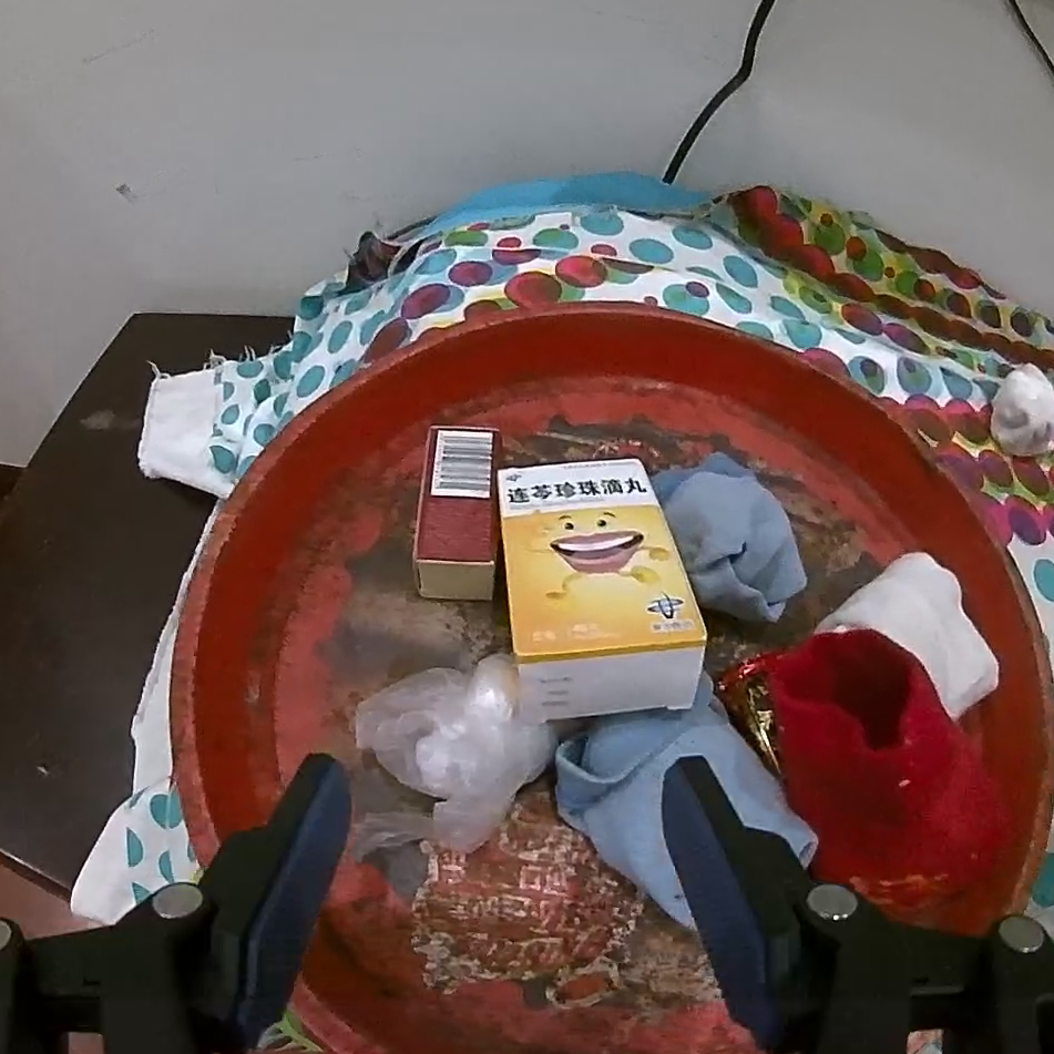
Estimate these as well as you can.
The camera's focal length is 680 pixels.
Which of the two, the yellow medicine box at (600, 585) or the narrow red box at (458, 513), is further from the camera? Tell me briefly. Looks like the narrow red box.
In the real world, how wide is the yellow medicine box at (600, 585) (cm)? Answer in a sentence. My estimate is 5.2 cm.
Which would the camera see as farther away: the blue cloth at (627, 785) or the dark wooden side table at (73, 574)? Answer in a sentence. I'd go with the dark wooden side table.
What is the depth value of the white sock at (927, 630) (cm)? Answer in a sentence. Its depth is about 20.8 cm.
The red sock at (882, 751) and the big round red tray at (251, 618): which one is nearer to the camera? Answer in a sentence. That would be the red sock.
